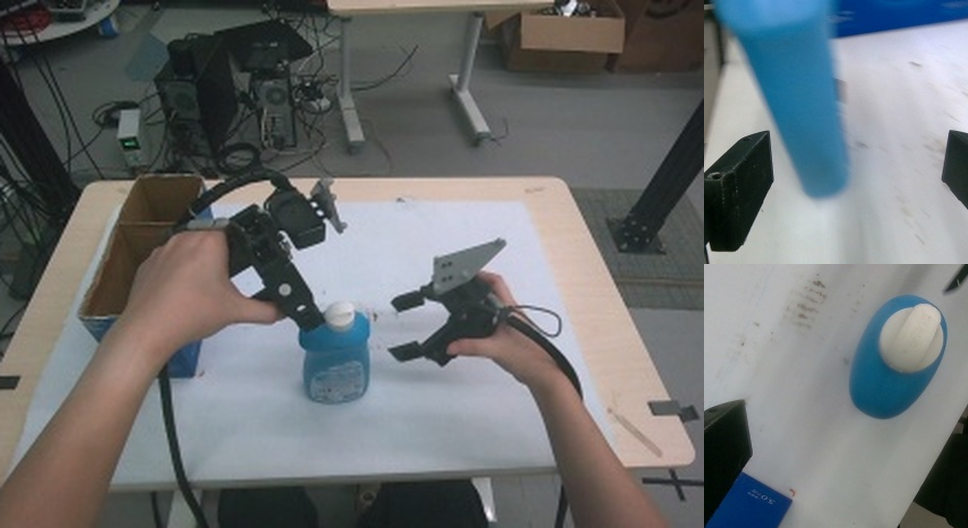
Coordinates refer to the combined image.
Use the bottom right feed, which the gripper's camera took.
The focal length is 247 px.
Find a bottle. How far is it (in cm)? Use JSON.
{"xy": [895, 360], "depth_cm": 13.0}
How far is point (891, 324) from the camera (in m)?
0.128
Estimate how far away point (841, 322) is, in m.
0.314
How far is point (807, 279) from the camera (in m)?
0.313
